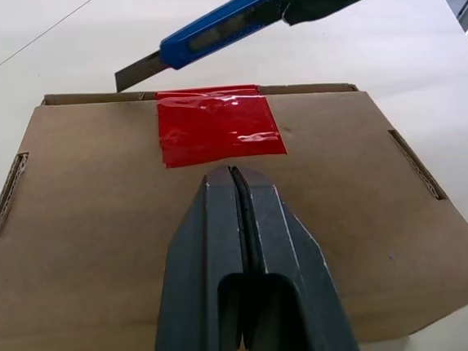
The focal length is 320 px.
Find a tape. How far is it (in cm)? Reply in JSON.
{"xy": [219, 127], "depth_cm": 13.8}
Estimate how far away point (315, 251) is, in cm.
6.1
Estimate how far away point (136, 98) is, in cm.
15.5
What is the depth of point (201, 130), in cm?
13.6
